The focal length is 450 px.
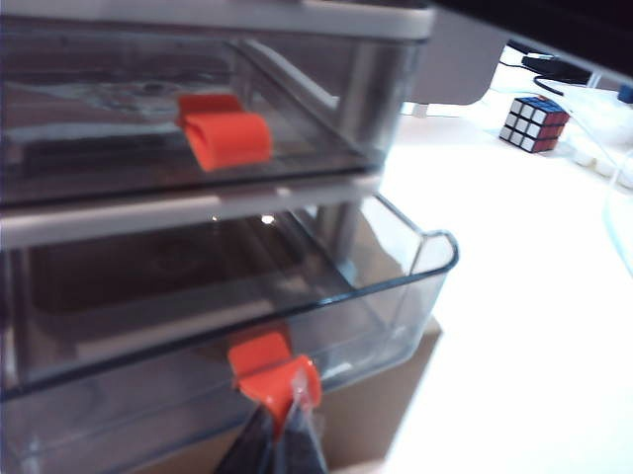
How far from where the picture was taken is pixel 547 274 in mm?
389

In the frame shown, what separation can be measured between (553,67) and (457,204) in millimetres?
685

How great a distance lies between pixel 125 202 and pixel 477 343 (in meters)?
0.261

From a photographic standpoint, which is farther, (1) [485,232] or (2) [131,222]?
(1) [485,232]

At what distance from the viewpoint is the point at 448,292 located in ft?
1.127

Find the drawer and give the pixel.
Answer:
[386,90]

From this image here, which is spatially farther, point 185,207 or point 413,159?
point 413,159

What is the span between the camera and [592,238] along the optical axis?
0.453m

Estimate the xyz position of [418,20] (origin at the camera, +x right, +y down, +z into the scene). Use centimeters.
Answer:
(2.2, -5.1, 10.6)

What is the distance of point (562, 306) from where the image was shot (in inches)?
13.94

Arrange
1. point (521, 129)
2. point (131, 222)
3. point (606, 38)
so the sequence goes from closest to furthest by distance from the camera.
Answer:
point (606, 38) → point (131, 222) → point (521, 129)

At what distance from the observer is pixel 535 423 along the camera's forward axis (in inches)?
10.15

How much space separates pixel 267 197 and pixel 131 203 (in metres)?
0.033

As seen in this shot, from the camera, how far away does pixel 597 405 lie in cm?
27.6

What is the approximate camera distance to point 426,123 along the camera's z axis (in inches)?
26.39

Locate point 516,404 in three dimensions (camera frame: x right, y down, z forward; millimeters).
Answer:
(113, 98, 266)

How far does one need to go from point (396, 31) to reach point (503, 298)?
29.0 cm

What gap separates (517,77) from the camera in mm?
917
